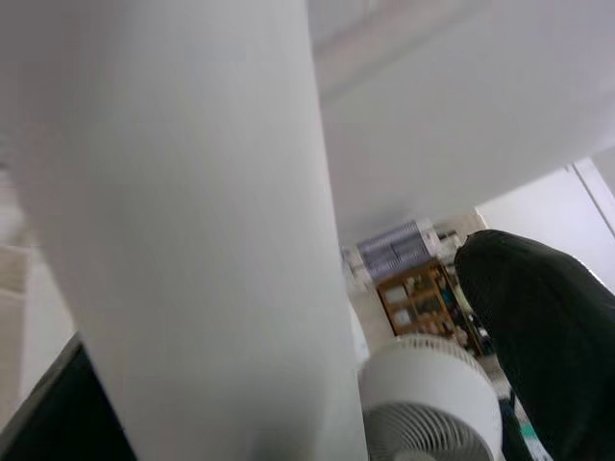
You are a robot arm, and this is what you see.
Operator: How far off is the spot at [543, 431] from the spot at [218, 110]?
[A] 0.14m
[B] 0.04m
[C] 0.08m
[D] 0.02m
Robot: C
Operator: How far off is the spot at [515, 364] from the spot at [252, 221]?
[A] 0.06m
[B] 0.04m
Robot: A
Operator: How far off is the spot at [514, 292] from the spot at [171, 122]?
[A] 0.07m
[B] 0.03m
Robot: A
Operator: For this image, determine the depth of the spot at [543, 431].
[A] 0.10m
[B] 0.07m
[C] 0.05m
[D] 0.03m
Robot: B
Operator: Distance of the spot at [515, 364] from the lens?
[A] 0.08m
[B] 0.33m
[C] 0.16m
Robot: A
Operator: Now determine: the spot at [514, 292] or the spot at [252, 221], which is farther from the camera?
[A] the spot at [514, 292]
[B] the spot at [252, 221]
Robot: A
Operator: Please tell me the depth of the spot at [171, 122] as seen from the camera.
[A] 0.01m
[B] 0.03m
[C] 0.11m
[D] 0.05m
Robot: D
